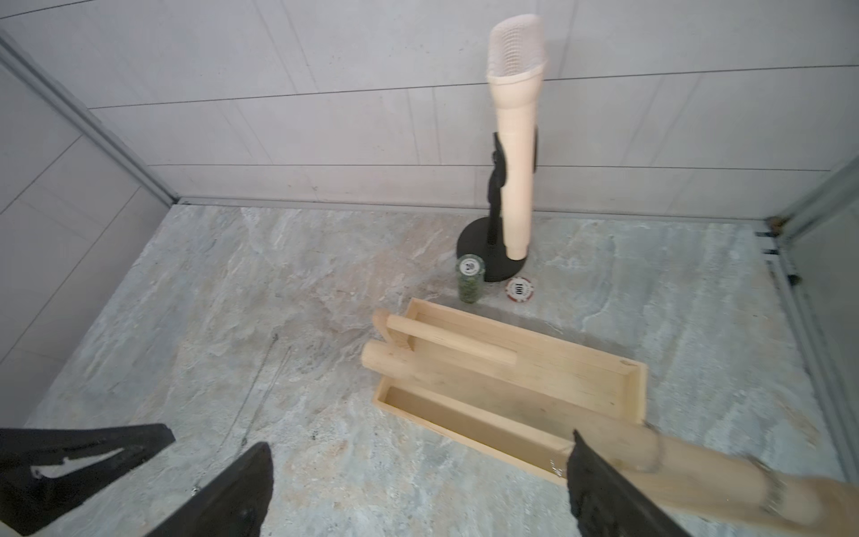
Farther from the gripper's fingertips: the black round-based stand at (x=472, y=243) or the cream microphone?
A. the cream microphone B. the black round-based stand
B.
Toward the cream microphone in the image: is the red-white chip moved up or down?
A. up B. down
A.
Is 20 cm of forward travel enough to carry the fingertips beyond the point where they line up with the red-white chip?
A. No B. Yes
A.
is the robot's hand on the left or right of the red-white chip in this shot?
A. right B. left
B.
